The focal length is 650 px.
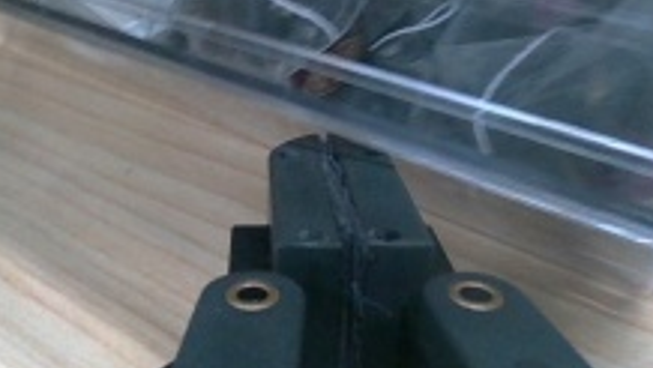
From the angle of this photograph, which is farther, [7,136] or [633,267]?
[7,136]

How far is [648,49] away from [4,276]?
172 mm

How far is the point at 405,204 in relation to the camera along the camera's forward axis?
90 millimetres

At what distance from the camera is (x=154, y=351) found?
0.16 m

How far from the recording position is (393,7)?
132mm

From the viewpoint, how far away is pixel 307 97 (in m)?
0.11

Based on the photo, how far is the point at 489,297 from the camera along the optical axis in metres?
0.07

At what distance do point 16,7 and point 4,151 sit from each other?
0.10m

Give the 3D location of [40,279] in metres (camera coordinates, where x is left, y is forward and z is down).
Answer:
(0.083, 0.182, 0.028)

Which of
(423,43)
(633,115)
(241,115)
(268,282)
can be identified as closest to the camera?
(268,282)

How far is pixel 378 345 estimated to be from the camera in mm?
82

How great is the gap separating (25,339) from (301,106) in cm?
11.4

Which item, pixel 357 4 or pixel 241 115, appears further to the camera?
pixel 241 115

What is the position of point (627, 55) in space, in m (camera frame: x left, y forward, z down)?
(-0.050, 0.112, -0.022)

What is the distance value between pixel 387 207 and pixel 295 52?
43 mm

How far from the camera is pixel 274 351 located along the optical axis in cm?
6.4

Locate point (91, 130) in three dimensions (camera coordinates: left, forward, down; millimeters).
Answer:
(82, 220, -19)

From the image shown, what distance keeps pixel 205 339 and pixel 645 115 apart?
75 mm

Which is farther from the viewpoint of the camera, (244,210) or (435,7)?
(244,210)

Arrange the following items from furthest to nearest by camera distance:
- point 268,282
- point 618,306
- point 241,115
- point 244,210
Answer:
point 241,115
point 244,210
point 618,306
point 268,282

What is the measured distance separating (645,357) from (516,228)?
0.04 meters

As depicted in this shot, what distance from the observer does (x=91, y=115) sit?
0.23 meters

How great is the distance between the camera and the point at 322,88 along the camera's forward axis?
0.381 feet
